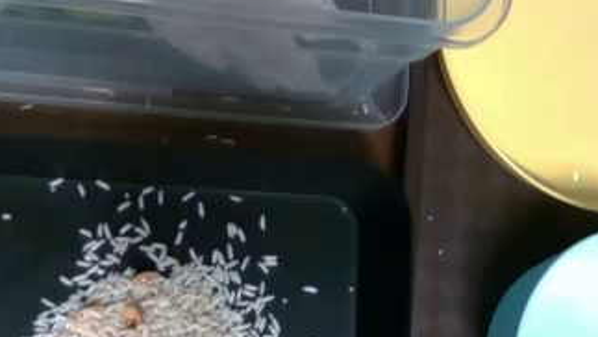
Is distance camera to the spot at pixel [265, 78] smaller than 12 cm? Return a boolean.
False
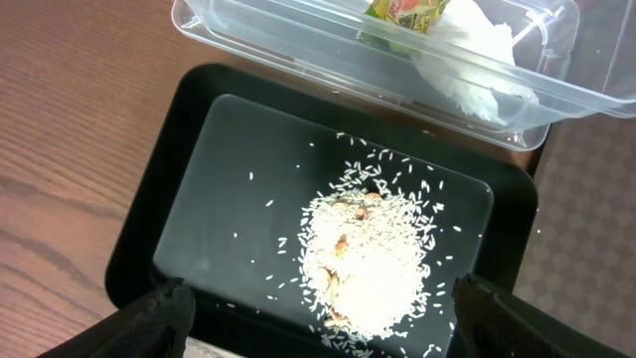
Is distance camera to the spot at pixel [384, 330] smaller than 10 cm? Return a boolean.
False
